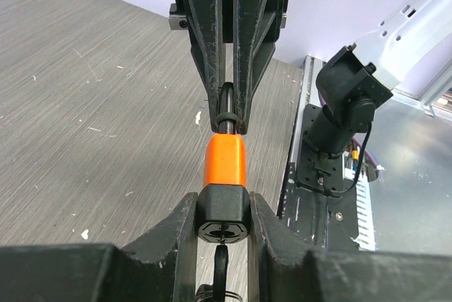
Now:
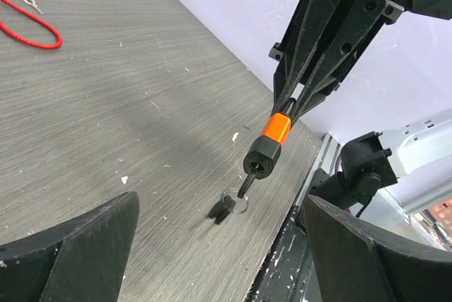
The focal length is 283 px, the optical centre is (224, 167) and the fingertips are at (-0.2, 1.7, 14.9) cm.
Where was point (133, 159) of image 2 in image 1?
[88, 206]
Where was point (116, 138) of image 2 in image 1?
[62, 191]
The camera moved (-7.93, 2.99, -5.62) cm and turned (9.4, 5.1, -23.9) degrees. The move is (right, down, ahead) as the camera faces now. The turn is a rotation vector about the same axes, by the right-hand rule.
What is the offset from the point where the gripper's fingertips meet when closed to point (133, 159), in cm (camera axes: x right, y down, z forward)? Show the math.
Same point in image 1: (88, 206)
Lens distortion: small
Corrected for the turn = (88, 206) rotated by (-9.4, -5.1, 23.9) degrees = (39, 187)
Shift in x = 39 - 133 = -94 px
Pixels from centre = 39 - 224 = -185 px
Depth = (focal length * move right - pixels from centre * move ahead) / shift = (283 * (-7.93) - (-185) * (-5.62)) / (-94) = (-2244.19 - 1039.7) / (-94) = -3283.89 / (-94) = 34.9 cm
Right of the camera = (x - centre x) * depth / focal length = (133 - 224) * 34.9 / 283 = -11.2 cm
Down from the camera = (y - centre y) * depth / focal length = (159 - 167) * 34.9 / 283 = -1.0 cm
From the fingertips = (right, down, depth) - fingertips = (-11.2, -1.0, 34.9) - (-0.2, 1.7, 14.9) = (-11.0, -2.7, 20.0) cm
Between the fingers? no
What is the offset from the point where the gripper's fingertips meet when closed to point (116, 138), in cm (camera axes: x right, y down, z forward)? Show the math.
Same point in image 1: (62, 191)
Lens distortion: small
Corrected for the turn = (62, 191) rotated by (-9.4, -5.1, 23.9) degrees = (21, 162)
Shift in x = 21 - 116 = -95 px
Pixels from centre = 21 - 224 = -203 px
Depth = (focal length * move right - pixels from centre * move ahead) / shift = (283 * (-7.93) - (-203) * (-5.62)) / (-95) = (-2244.19 - 1140.86) / (-95) = -3385.05 / (-95) = 35.6 cm
Right of the camera = (x - centre x) * depth / focal length = (116 - 224) * 35.6 / 283 = -13.6 cm
Down from the camera = (y - centre y) * depth / focal length = (138 - 167) * 35.6 / 283 = -3.6 cm
From the fingertips = (right, down, depth) - fingertips = (-13.6, -3.6, 35.6) - (-0.2, 1.7, 14.9) = (-13.4, -5.3, 20.7) cm
Between the fingers? no
